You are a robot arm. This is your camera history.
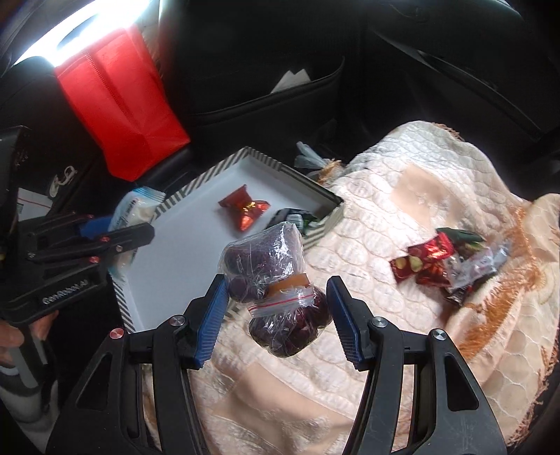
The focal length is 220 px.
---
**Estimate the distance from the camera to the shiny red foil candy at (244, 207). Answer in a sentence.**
The depth is 29.8 cm.

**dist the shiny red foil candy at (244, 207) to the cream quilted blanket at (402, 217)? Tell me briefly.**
Best guess: 23.7 cm.

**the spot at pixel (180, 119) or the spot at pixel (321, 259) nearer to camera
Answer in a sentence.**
The spot at pixel (321, 259) is closest.

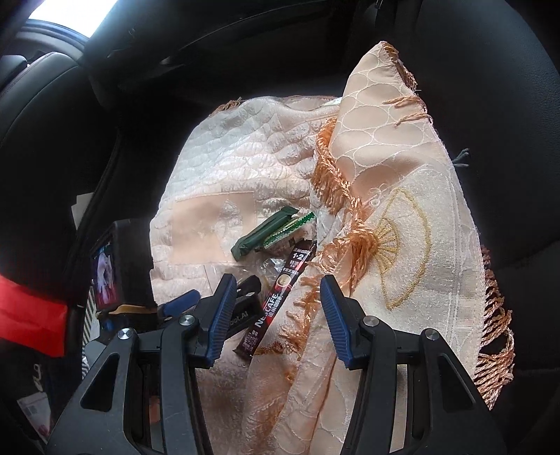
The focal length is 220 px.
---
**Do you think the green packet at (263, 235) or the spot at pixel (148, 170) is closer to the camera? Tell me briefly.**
The green packet at (263, 235), it seems.

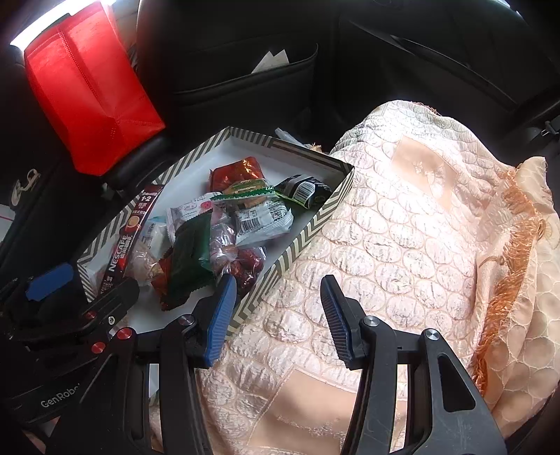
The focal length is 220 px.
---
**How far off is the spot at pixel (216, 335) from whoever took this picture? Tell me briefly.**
7.6 cm or so.

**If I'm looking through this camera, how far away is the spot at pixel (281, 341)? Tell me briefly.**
Roughly 16.2 cm.

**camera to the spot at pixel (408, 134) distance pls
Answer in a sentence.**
That's 31.4 cm.

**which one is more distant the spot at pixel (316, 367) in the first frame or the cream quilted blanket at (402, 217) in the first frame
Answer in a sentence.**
The cream quilted blanket at (402, 217) in the first frame is the more distant one.

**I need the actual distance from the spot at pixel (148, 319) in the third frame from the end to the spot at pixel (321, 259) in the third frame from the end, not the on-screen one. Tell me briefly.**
Looks like 25.3 cm.

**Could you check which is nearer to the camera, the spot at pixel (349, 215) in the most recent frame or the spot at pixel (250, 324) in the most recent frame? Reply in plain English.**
Looks like the spot at pixel (250, 324) in the most recent frame.

